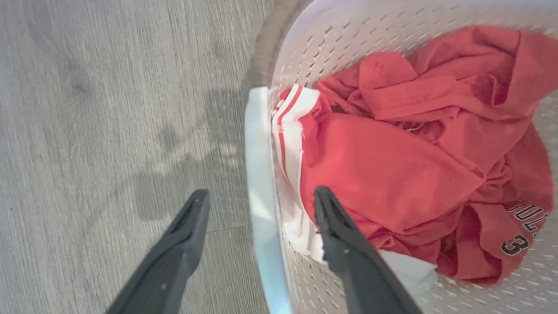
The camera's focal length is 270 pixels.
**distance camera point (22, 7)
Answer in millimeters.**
247 mm

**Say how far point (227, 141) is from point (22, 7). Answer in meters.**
0.250 m

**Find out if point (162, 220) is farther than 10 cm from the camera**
Yes

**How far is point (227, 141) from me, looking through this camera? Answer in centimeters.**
26.8 cm

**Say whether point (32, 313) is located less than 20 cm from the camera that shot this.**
No

